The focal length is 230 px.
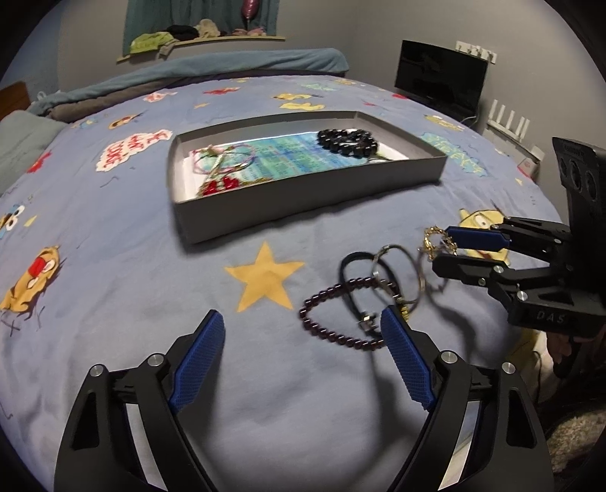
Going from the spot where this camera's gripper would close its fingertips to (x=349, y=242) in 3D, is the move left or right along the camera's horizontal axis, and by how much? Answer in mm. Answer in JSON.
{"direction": "right", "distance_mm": 35}

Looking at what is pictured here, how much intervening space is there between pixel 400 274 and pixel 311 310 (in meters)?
0.07

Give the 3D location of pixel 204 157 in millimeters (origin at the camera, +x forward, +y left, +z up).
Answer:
(260, 124, 117)

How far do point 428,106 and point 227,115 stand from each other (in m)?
1.53

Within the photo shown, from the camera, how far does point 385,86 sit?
160.4cm

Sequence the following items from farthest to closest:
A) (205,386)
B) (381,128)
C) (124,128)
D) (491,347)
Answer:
(124,128) > (381,128) > (491,347) > (205,386)

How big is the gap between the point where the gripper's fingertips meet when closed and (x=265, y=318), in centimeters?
2.3

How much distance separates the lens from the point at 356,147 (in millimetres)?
270

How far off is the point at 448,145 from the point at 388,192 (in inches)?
12.30

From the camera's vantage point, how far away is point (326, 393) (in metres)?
0.11

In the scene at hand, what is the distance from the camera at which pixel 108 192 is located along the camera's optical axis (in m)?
0.21

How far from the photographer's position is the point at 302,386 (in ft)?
0.37

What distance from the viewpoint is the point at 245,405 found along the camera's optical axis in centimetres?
10.1

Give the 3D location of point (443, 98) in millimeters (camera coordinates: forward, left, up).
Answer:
(1107, -947, 1017)

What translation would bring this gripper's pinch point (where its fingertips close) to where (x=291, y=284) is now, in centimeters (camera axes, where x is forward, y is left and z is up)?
(1.9, 0.7, 1.2)

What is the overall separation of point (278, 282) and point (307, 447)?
10.4cm

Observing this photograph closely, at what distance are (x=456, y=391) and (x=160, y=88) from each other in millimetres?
1285

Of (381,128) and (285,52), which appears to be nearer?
(381,128)

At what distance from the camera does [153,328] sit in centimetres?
11.4

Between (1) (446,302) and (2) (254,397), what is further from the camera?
(1) (446,302)

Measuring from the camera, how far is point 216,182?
0.21 metres

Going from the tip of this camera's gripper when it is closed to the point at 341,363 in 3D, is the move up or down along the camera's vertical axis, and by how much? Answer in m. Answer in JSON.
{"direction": "down", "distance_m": 0.032}

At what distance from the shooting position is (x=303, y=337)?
0.429 ft

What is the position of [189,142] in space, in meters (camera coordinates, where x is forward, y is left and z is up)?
(0.260, 0.150, 0.143)

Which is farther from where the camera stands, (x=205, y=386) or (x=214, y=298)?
(x=214, y=298)

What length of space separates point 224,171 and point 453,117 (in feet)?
5.25

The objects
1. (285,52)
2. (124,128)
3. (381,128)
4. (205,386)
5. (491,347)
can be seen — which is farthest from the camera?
(285,52)
